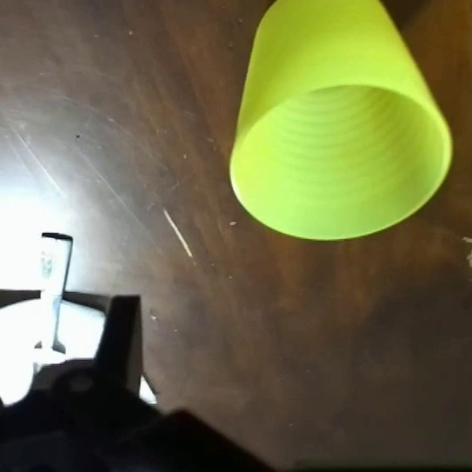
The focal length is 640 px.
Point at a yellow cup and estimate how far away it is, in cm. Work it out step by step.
Pixel: (340, 160)
Endpoints: (266, 12), (377, 230)
Span in the image = √((377 − 266)² + (230 − 12)²) = 245 px
Physical span ≈ 9.8 cm
Depth = focal length × physical span ÷ span in the image = 640 × 9.8 ÷ 245 = 25.6 cm
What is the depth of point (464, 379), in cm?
52.1
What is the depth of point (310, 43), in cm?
21.8
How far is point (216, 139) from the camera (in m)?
0.331
